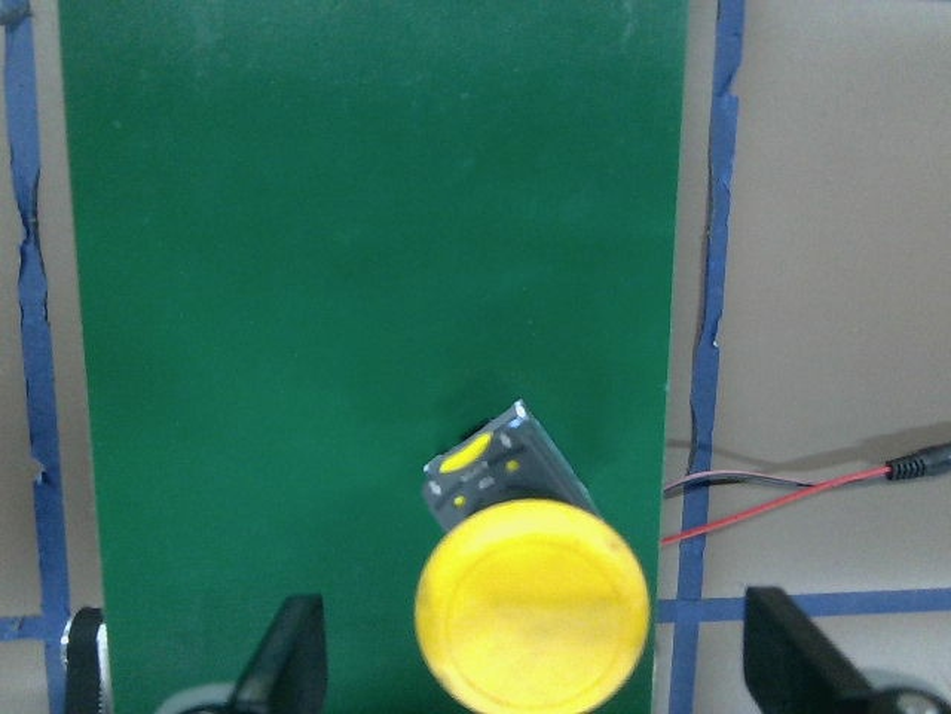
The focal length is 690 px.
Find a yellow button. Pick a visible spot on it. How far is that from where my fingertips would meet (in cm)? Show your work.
Where the fingertips would meet: at (530, 611), depth ≈ 16.0 cm
Yellow button: at (532, 603), depth ≈ 13.4 cm
Ahead = object depth - fingertip depth = 13.4 - 16.0 = -2.6 cm
Right of the fingertips ≈ -0.1 cm
Down from the fingertips ≈ -1.1 cm
Distance = sqrt(ahead^2 + right^2 + down^2) = sqrt((-2.6)^2 + (-0.1)^2 + (-1.1)^2) = 2.8 cm
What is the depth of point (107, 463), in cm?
17.2
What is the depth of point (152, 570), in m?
0.18
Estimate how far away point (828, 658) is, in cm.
11.5
